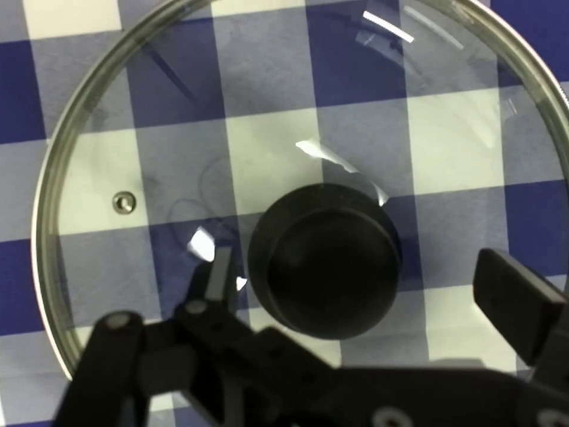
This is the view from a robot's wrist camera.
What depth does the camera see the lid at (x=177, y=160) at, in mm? 197 mm
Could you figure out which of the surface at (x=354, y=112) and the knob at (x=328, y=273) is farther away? the surface at (x=354, y=112)
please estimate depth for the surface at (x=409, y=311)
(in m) 0.21 m
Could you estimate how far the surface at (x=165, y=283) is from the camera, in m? 0.20 m
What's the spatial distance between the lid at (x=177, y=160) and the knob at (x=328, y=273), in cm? 9 cm
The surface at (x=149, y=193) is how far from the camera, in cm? 20 cm
